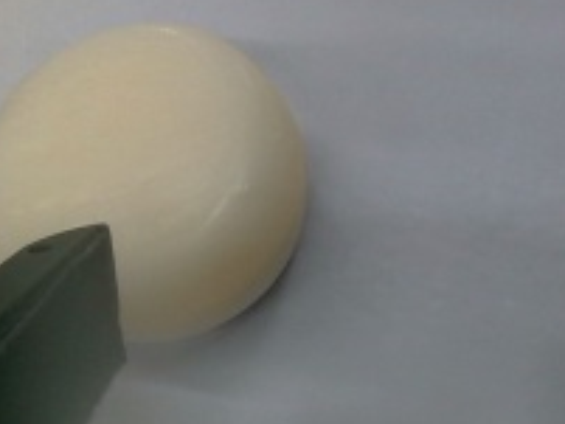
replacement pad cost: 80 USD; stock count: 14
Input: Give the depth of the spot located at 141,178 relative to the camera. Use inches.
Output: Close to 4.7 in.
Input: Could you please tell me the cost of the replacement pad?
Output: 80 USD
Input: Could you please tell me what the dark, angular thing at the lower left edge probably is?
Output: Part of the gripper
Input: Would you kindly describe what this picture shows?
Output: A smooth, cream-coloured rounded object sits on a plain greyish surface, with a dark gripper finger at the lower left.
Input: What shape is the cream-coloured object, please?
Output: Rounded, with a circular outline
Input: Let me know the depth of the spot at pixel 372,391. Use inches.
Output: 5.2 in or so.
